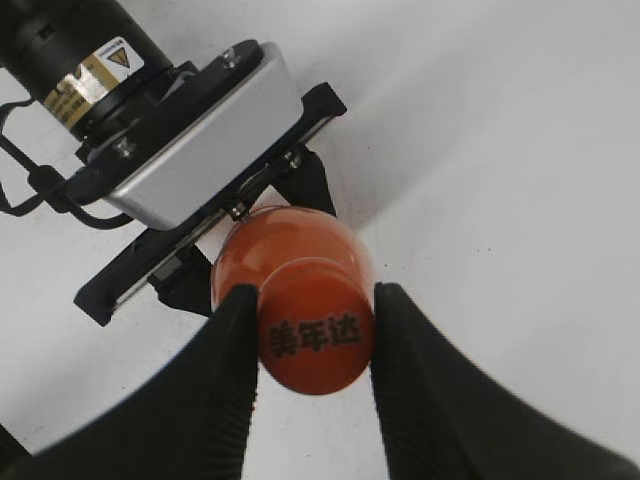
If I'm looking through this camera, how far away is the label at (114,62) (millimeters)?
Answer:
It's roughly 195 millimeters from the lens.
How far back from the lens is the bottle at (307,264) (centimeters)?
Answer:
The camera is 12.1 centimeters from the bottle at (307,264).
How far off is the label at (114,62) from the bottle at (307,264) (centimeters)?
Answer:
About 13.0 centimeters.
